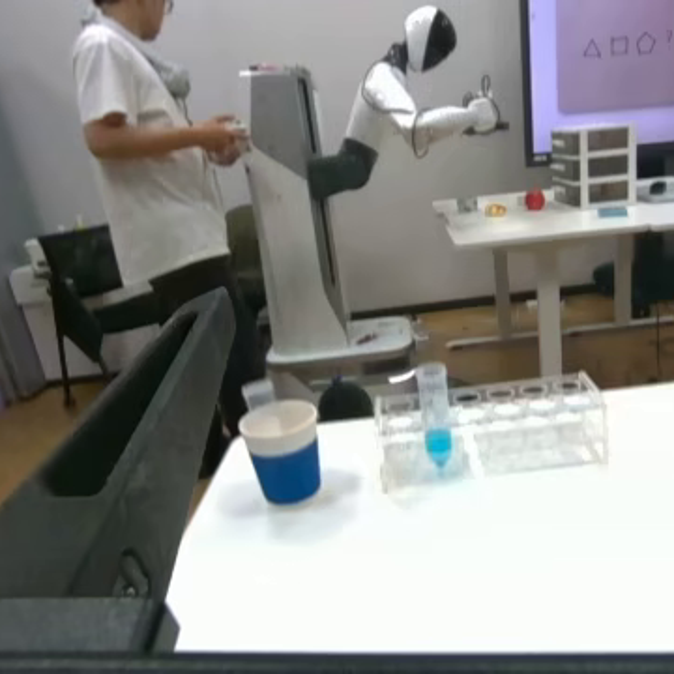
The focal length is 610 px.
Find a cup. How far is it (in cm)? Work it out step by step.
Position in the image: (276, 427)
Edges: (277, 403), (281, 504)
Span in pixels = sqrt((281 - 277)**2 + (504 - 403)**2) = 101 px
Real span ~ 10.3 cm
Depth = focal length * real span / span in pixels = 610 * 10.3 / 101 = 62.2 cm
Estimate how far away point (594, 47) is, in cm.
293.2
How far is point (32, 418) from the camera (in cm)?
277.4
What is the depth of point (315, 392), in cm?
231.5
